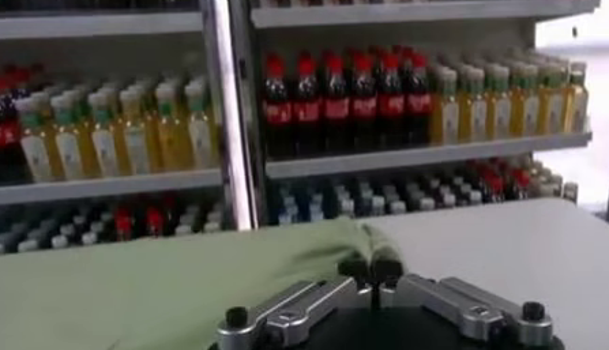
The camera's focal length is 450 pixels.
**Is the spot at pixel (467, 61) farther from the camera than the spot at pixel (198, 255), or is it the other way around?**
That would be the spot at pixel (467, 61).

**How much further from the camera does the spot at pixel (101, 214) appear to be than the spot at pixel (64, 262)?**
735 mm, approximately.

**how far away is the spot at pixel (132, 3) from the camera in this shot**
Approximately 1062 mm.

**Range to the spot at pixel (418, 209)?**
Around 1189 mm.

